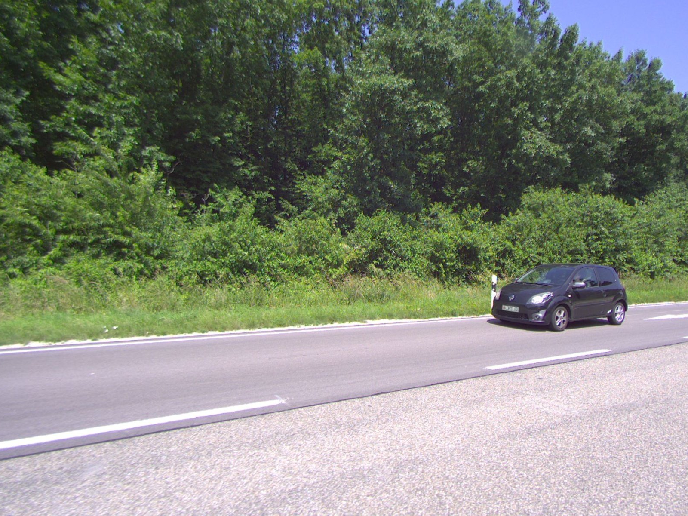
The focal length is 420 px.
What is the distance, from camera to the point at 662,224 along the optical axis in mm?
24506

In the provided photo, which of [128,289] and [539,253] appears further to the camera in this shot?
[539,253]

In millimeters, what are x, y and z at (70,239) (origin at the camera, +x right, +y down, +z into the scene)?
(-7805, -517, 12367)

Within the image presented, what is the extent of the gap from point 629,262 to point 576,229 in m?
4.85

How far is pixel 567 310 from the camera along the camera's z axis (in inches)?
375

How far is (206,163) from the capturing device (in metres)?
24.3

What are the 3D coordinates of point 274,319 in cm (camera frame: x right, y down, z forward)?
(-151, 128, 926)

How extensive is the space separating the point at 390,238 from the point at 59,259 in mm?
10487

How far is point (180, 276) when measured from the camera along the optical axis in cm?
1078

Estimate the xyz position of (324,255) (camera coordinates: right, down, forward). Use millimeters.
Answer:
(-700, -83, 15228)

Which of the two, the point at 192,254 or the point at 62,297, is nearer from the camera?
the point at 62,297

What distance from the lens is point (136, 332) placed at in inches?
312

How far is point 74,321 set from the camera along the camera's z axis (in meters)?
8.09

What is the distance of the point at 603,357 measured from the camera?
633cm

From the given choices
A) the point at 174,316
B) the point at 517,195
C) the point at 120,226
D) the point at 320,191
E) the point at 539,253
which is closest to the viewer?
the point at 174,316

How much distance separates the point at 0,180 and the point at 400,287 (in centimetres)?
1140

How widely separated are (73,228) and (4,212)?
1.74m

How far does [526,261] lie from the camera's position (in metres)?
19.8

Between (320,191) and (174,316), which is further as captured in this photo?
(320,191)

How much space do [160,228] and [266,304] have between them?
3.99 metres

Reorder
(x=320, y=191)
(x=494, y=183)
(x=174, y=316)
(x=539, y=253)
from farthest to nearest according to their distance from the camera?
1. (x=494, y=183)
2. (x=320, y=191)
3. (x=539, y=253)
4. (x=174, y=316)

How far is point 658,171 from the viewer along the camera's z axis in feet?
148

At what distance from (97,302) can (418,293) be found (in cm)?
895
